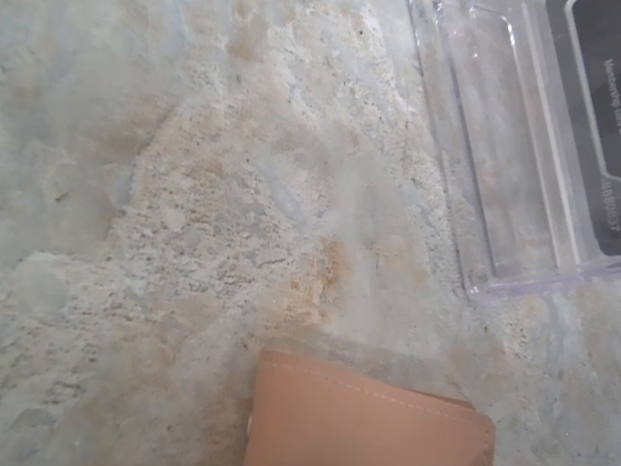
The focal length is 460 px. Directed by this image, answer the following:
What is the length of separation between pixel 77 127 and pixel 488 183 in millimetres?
134

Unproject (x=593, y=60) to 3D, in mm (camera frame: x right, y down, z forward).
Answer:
(95, -54, 171)

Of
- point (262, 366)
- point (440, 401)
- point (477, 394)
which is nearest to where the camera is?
point (262, 366)

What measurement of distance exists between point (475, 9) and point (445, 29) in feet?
0.067

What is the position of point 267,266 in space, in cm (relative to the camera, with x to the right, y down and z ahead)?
(-1.1, 0.8, 10.8)

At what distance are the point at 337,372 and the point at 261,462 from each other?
0.026 m

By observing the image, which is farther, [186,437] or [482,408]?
[482,408]

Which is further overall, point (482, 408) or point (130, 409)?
point (482, 408)

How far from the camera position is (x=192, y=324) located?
9.4 cm

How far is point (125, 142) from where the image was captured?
0.093 metres

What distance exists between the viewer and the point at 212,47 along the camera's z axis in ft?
0.361

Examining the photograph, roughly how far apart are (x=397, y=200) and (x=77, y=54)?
0.297ft

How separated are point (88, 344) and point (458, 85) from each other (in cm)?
14.1

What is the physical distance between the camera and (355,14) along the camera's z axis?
0.468 ft

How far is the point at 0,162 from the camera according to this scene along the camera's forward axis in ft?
0.258

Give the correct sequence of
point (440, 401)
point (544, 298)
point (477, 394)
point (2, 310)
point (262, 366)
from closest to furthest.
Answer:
point (2, 310)
point (262, 366)
point (440, 401)
point (477, 394)
point (544, 298)

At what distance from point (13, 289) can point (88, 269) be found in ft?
0.042

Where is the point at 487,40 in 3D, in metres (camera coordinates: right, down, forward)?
(0.064, -0.066, 0.183)

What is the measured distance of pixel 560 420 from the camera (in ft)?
0.573

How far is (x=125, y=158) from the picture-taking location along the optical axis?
92mm

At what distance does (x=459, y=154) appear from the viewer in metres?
0.161

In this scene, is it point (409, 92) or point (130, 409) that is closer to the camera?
point (130, 409)

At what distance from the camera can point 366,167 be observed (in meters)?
0.134
